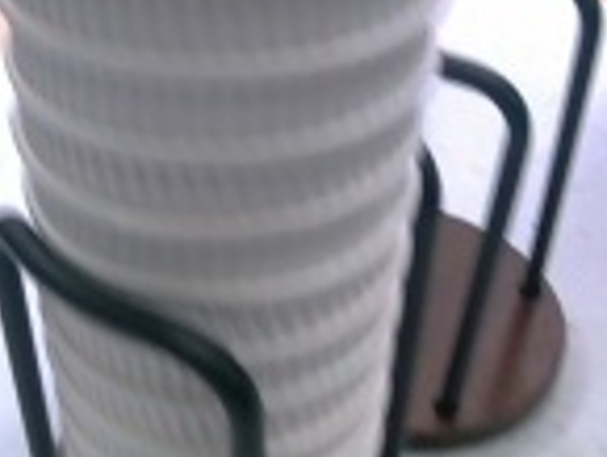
[request] Less than 4 inches between the lens and the surface at (x=115, y=148)?
[reply] No
[request] In this image, is the surface at (x=336, y=144) over 3.1 inches away from the camera?
[reply] Yes
[request] The surface at (x=207, y=123) and the surface at (x=123, y=287): which one is nearer to the camera?
[reply] The surface at (x=207, y=123)
[request] Of the surface at (x=353, y=23) and the surface at (x=491, y=56), is the latter farther from the camera?
[reply] Yes
[request] Depth reading at the surface at (x=508, y=400)?
[reply] 11.9 inches
[request] Now find how far the surface at (x=115, y=148) is from the surface at (x=508, y=400).
[reply] 7.7 inches
